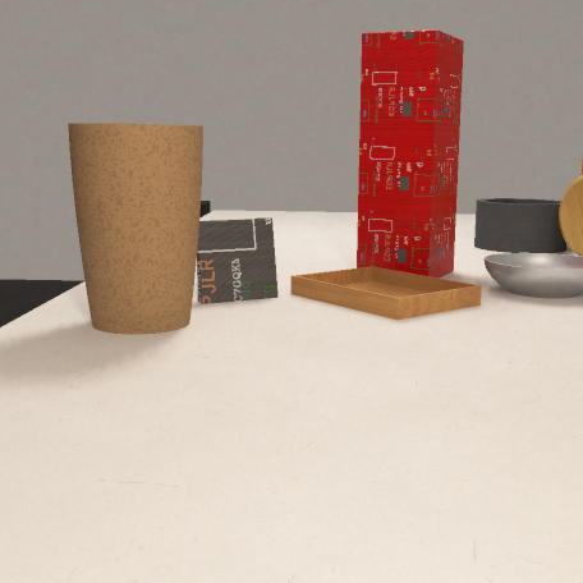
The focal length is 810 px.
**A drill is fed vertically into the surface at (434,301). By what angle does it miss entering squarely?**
89 degrees

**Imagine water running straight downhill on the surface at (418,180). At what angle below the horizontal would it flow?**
90 degrees

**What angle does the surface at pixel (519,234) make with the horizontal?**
90 degrees

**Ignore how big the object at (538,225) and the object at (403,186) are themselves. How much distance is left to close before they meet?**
0.150 metres

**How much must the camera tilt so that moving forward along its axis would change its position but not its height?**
10 degrees

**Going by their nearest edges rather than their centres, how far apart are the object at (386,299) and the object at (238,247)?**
0.013 metres

